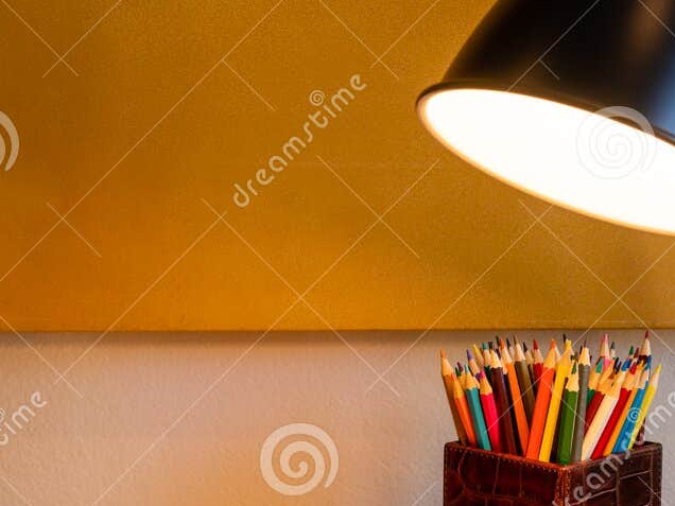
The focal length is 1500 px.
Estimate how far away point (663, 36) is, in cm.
61.6
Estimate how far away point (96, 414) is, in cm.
86.5
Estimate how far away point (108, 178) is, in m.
0.833
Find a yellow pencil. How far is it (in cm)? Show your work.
Pixel: (556, 402)
Edges: (543, 461), (568, 345)
Apparent span = √((568 - 543)² + (461 - 345)²) = 119 px
True span ≈ 5.7 cm
Depth = focal length · true span / apparent span = 1500 · 5.7 / 119 = 71.8 cm
